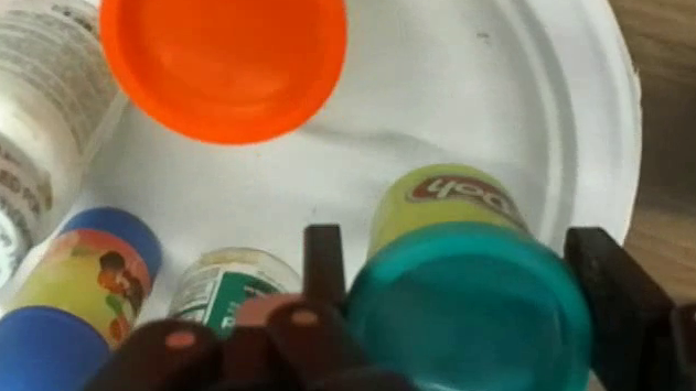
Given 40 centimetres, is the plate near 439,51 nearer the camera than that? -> yes
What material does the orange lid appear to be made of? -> Plastic.
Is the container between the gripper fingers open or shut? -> Shut.
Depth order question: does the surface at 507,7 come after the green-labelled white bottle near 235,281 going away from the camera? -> no
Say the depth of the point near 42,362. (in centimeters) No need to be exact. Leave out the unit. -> 19
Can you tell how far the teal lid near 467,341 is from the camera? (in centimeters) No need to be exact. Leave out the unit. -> 16
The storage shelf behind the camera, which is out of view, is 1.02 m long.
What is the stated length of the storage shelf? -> The storage shelf is stated to be 1.02 m long.
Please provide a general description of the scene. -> Several small containers, including ones with orange and teal tops, are gathered on a white plate that rests on a brown surface. The dark fingers of a gripper are visible at the bottom of the view, on either side of one of the containers.
